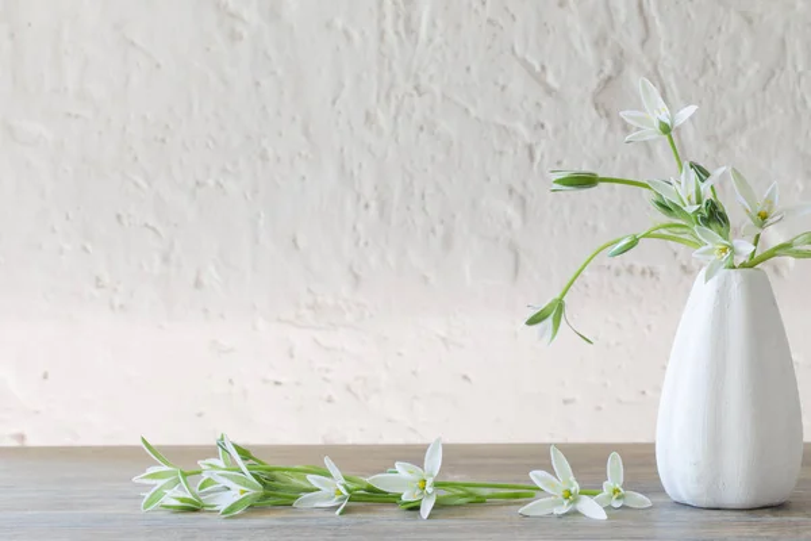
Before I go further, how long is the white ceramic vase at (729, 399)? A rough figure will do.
4 inches.
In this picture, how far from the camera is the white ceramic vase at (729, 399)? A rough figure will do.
26 inches.
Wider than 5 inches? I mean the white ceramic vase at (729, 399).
No.
